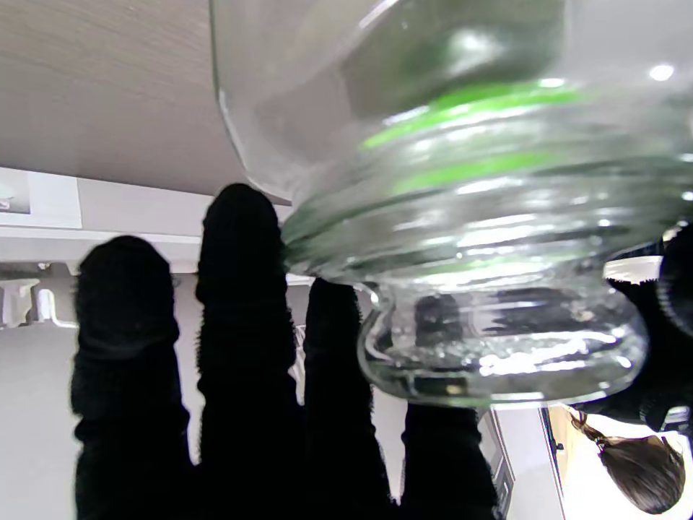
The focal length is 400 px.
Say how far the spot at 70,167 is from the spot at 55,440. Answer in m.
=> About 0.243 metres, straight-line.
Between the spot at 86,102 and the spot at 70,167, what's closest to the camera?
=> The spot at 86,102 is the nearer one.
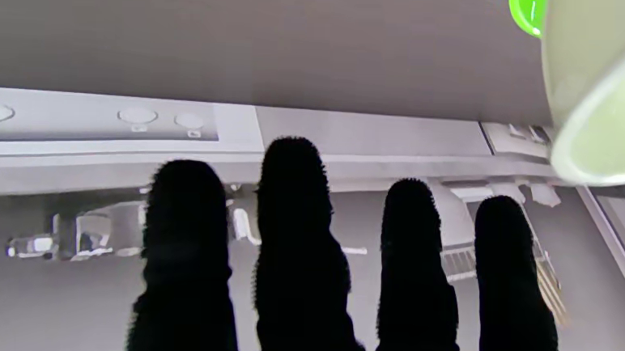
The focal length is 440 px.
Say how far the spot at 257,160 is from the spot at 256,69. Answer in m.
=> About 0.087 metres, straight-line.
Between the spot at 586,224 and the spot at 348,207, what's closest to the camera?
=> The spot at 348,207 is the nearer one.
